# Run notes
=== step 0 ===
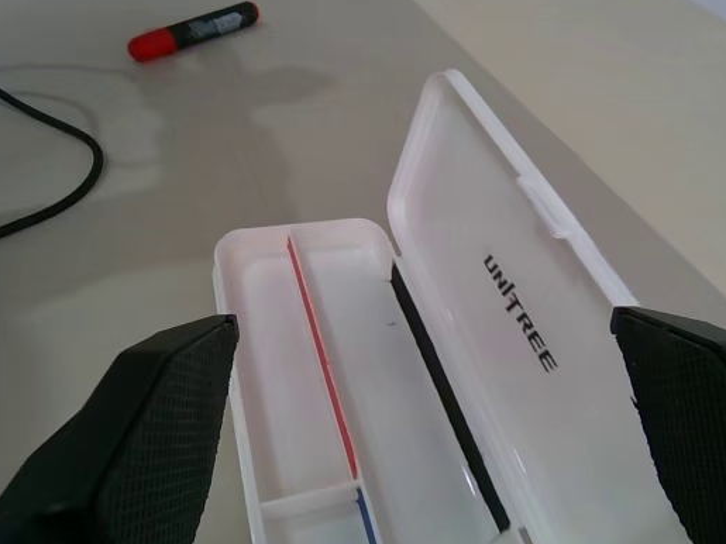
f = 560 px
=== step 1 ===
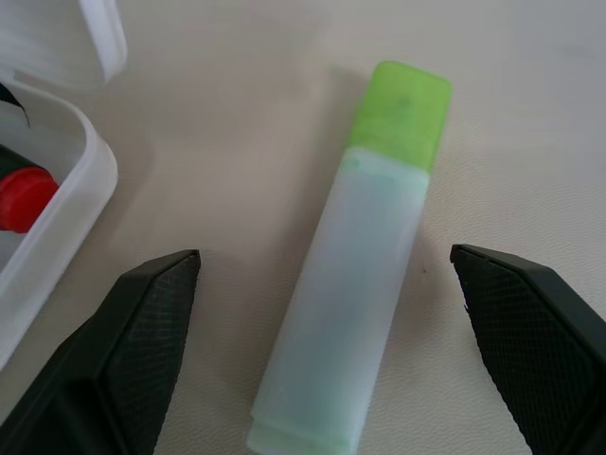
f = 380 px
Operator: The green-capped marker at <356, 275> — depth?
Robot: 8.8 cm
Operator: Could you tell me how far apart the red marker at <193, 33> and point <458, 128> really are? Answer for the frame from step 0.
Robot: 27.4 cm
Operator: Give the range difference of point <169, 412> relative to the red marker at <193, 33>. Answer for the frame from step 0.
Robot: -33.8 cm
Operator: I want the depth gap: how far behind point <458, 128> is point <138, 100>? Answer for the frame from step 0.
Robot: 15.2 cm
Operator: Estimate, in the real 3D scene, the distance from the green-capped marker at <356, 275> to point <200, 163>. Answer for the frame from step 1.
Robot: 5.5 cm
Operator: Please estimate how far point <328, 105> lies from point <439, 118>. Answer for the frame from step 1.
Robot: 3.5 cm
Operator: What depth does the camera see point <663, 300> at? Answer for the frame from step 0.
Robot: 28.6 cm
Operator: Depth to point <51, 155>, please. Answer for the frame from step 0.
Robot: 32.3 cm
